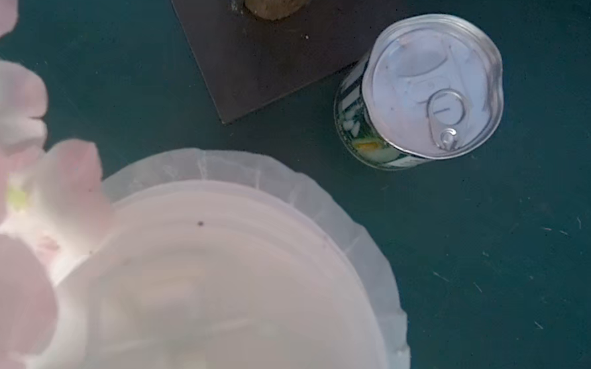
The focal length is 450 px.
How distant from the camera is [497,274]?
1.092 ft

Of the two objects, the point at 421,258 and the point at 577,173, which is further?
the point at 577,173

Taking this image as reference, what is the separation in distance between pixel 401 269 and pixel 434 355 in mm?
54

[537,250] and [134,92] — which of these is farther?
[537,250]

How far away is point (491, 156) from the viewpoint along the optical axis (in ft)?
1.118

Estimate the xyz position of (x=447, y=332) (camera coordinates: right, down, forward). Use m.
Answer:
(0.093, 0.090, 0.323)

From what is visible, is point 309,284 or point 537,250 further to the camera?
point 537,250

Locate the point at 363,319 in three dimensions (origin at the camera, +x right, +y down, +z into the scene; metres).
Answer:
(0.013, 0.027, 0.102)

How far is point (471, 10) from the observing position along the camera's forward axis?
0.349 m

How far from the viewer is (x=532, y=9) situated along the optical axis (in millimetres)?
357

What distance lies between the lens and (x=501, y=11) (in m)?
0.352

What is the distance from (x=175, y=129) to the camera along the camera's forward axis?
0.987ft

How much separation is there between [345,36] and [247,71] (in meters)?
0.071

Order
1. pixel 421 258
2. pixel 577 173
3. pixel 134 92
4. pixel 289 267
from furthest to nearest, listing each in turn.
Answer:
1. pixel 577 173
2. pixel 421 258
3. pixel 134 92
4. pixel 289 267

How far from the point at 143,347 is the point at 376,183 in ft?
0.840

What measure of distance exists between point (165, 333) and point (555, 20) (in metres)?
0.360

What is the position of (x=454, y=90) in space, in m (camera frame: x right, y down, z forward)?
(0.080, -0.047, 0.272)

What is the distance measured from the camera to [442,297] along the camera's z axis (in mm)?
325

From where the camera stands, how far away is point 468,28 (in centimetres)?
27.6

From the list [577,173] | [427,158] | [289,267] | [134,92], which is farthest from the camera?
[577,173]

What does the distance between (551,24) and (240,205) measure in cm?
33.6

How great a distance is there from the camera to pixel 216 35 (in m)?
0.312
